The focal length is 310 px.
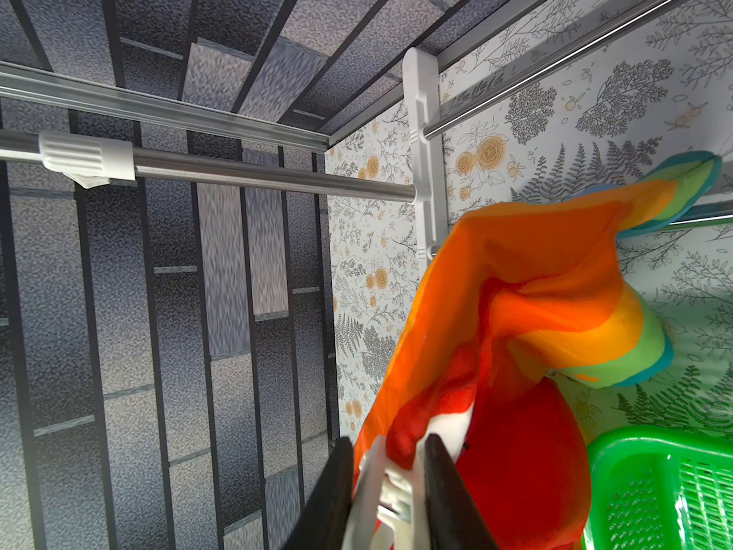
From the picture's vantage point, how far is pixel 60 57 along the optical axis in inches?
18.97

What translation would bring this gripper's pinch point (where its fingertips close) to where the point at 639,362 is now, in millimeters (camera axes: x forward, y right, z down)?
(103, 179, 4)

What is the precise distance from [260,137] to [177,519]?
0.762 meters

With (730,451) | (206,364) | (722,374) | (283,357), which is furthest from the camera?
(283,357)

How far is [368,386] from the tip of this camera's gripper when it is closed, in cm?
59.6

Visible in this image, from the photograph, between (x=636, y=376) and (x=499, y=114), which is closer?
(x=636, y=376)

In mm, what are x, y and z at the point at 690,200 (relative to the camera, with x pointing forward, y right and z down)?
(211, 237, -51)

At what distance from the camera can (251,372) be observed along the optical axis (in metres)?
0.716

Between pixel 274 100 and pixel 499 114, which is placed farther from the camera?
pixel 274 100

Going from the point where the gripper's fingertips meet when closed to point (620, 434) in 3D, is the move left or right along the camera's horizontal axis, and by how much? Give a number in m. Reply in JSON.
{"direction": "right", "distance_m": 0.181}

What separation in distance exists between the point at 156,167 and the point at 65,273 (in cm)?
43.4

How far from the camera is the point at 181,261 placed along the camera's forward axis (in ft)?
2.085

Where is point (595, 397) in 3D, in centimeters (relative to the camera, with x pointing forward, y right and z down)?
(30.7, 24.1, 11.9)

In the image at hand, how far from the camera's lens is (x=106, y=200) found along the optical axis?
0.573 meters

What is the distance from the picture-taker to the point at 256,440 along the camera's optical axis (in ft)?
2.383

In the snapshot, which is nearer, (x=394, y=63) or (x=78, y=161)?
(x=78, y=161)

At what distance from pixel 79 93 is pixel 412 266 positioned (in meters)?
0.607

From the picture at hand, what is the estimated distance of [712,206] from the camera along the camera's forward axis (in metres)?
0.220

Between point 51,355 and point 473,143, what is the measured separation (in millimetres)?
732

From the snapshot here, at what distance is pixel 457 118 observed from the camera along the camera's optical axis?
39.8cm

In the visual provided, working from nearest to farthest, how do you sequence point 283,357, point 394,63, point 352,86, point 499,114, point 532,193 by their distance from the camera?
point 532,193, point 499,114, point 394,63, point 352,86, point 283,357

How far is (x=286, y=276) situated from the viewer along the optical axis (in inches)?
29.82

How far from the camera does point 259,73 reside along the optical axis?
0.529 meters

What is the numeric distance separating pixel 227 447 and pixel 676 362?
77.5 centimetres

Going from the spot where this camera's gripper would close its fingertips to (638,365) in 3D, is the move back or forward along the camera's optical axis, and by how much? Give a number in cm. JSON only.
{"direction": "forward", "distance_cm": 10.6}

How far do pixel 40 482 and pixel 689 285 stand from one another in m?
0.906

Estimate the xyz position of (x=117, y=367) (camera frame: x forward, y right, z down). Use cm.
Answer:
(58.3, -44.8, 15.6)
